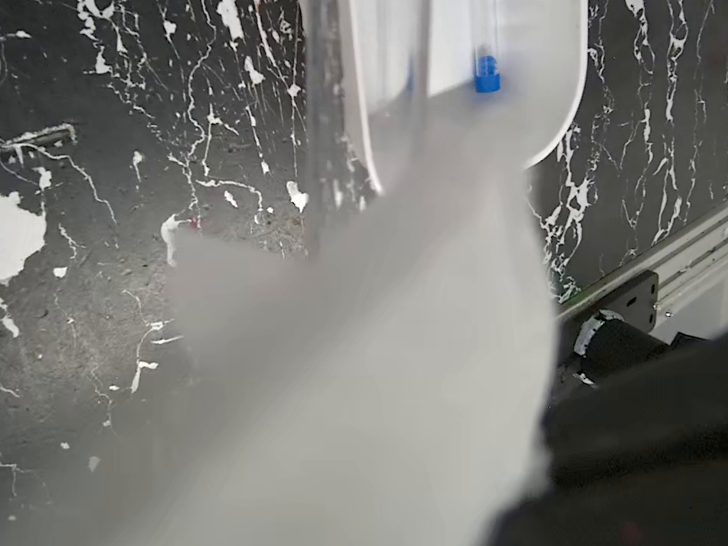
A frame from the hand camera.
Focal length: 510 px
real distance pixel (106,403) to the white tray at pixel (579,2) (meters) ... 0.341
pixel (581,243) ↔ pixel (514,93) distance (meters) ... 0.187
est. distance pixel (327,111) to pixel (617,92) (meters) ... 0.278
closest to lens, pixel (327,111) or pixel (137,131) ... pixel (137,131)
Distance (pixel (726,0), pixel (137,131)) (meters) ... 0.530
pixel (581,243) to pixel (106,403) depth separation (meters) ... 0.176
